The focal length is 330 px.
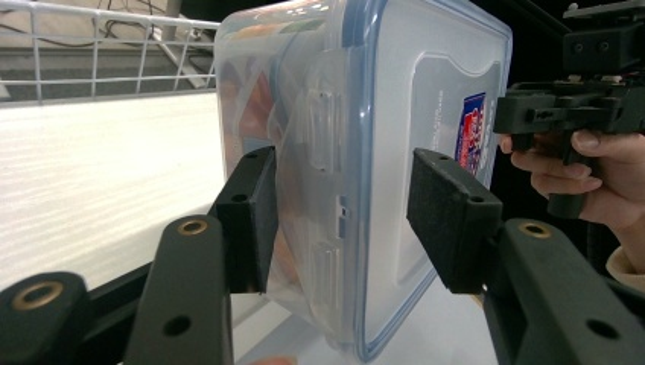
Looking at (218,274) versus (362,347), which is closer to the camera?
(218,274)

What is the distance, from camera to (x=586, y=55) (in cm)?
25.2

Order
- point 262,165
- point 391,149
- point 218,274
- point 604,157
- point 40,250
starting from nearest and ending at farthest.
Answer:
point 218,274
point 262,165
point 391,149
point 604,157
point 40,250

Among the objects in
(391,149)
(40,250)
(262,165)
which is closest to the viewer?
(262,165)

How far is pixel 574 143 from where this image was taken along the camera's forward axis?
0.732 ft

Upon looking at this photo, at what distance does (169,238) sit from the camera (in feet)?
0.237

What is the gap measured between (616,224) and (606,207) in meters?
0.022

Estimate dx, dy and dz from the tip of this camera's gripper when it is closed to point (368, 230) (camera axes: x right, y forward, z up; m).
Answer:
(0.012, 0.009, -0.021)

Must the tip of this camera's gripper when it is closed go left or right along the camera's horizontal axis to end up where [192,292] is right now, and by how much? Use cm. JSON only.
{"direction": "left", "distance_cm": 2.8}

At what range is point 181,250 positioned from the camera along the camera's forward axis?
0.069m

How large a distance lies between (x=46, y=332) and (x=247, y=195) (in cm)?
4.6

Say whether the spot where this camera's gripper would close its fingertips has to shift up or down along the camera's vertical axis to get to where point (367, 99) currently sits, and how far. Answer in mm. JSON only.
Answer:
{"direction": "up", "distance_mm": 20}

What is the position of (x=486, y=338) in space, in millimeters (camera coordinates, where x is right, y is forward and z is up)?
(252, 506, -240)

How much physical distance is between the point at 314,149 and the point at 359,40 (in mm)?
38

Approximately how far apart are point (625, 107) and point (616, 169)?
0.053m

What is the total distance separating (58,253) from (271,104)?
29.6cm

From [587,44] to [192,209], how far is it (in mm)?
412

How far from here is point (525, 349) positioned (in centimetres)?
5.9

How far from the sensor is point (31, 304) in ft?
0.187

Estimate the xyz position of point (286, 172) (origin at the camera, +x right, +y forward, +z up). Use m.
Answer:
(-0.014, 0.132, 0.004)

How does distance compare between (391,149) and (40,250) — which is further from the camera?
(40,250)

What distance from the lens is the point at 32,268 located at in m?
0.286

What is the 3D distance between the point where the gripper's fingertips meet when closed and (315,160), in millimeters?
11

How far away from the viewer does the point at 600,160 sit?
9.60 inches

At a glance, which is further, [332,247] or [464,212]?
[332,247]

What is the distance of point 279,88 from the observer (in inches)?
4.93

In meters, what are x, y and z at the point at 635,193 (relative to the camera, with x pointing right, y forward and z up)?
(0.238, 0.250, -0.008)
